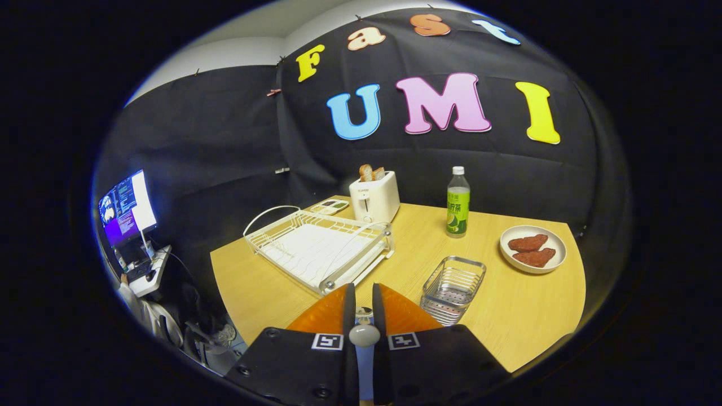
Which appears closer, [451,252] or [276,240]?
[451,252]

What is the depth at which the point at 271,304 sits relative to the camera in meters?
0.31

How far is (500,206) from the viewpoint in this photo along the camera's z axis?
57.3 cm

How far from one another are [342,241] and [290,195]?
31.67 inches

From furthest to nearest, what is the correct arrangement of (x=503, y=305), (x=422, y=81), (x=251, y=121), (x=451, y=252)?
(x=251, y=121) > (x=422, y=81) > (x=451, y=252) > (x=503, y=305)

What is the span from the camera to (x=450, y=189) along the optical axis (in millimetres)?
419

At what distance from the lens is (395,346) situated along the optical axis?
0.185 ft

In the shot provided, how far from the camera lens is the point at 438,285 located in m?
0.28

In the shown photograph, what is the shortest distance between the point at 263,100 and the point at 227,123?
0.32m

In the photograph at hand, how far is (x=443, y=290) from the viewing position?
0.28 meters

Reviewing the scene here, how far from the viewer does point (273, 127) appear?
0.97m

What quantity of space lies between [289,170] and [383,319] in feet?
3.91

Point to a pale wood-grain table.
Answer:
[530,304]

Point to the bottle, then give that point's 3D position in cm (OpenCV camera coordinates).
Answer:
[457, 204], at (22.4, -1.8, 41.1)

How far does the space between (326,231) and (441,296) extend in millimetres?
419

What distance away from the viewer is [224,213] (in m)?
0.84

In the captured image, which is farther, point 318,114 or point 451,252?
point 318,114

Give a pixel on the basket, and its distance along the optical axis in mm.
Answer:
[453,288], 284 mm

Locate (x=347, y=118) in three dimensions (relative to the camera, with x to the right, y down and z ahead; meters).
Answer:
(-0.085, -0.501, 0.773)

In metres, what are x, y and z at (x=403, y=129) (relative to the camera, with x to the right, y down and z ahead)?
(0.152, -0.374, 0.664)
